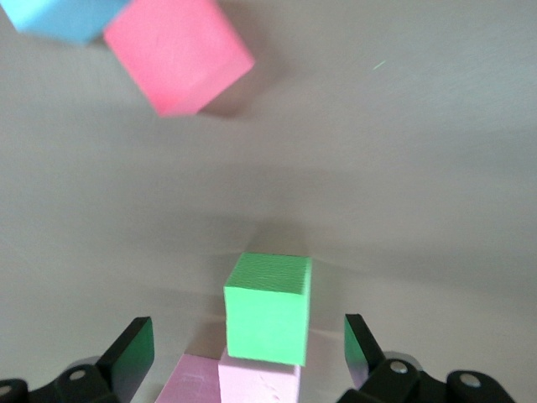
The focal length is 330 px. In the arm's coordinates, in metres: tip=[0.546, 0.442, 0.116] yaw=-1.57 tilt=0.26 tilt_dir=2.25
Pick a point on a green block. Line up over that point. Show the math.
Green block: pixel (267, 287)
Where the gripper would land: (284, 234)
Gap right in the picture ≈ -0.005 m
Gap up in the picture ≈ -0.022 m
Picture right, in the arm's axes = (cos(yaw), sin(yaw)) = (cos(-1.57), sin(-1.57)) = (0.001, -1.000)
Picture up, in the arm's axes = (-sin(yaw), cos(yaw)) = (1.000, 0.001)
Move = gap right × picture right + gap up × picture up = -0.005 × (0.001, -1.000) + (-0.022) × (1.000, 0.001) = (-0.022, 0.005) m
New position = tip + move = (0.546, 0.442) + (-0.022, 0.005) = (0.524, 0.447) m
Distance to move = √((-0.022)² + 0.005²) = 0.023 m
Lined up before the move (within 0.02 m)? 0.023 ≥ 0.02, so no
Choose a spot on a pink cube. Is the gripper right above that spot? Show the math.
Pink cube: pixel (193, 382)
Where the gripper would land: (284, 234)
Gap right in the picture ≈ -0.082 m
Gap up in the picture ≈ -0.142 m
Picture right, in the arm's axes = (cos(yaw), sin(yaw)) = (cos(-1.57), sin(-1.57)) = (0.001, -1.000)
Picture up, in the arm's axes = (-sin(yaw), cos(yaw)) = (1.000, 0.001)
Move = gap right × picture right + gap up × picture up = -0.082 × (0.001, -1.000) + (-0.142) × (1.000, 0.001) = (-0.142, 0.082) m
New position = tip + move = (0.546, 0.442) + (-0.142, 0.082) = (0.404, 0.524) m
Distance to move = √((-0.142)² + 0.082²) = 0.164 m
Lined up (within 0.02 m)? 0.164 ≥ 0.02, so no
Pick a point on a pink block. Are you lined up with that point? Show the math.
Pink block: pixel (179, 48)
Where the gripper would land: (284, 234)
Gap right in the picture ≈ -0.054 m
Gap up in the picture ≈ 0.138 m
Picture right, in the arm's axes = (cos(yaw), sin(yaw)) = (cos(-1.57), sin(-1.57)) = (0.001, -1.000)
Picture up, in the arm's axes = (-sin(yaw), cos(yaw)) = (1.000, 0.001)
Move = gap right × picture right + gap up × picture up = -0.054 × (0.001, -1.000) + 0.138 × (1.000, 0.001) = (0.138, 0.054) m
New position = tip + move = (0.546, 0.442) + (0.138, 0.054) = (0.684, 0.496) m
Distance to move = √(0.138² + 0.054²) = 0.148 m
Lined up (within 0.02 m)? 0.148 ≥ 0.02, so no
